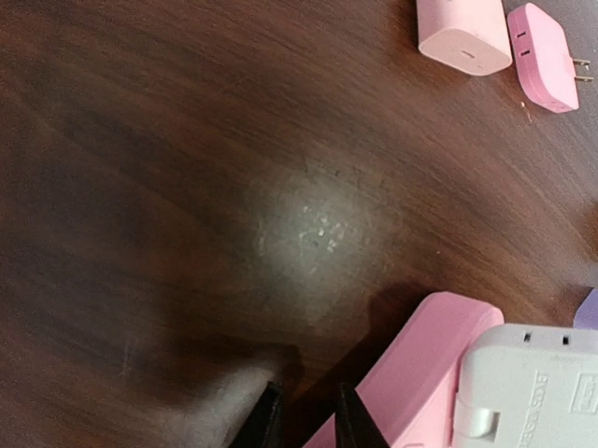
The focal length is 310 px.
From this vantage point, how far off is the spot at (537, 133) (millimeters)? Digits only. Answer: 147
Please report the distance between the lens and the spot at (64, 361). (in millimeters) Digits only. Answer: 87
Depth of the spot at (318, 243) from the viewer (millimeters)? Digits only. Answer: 112
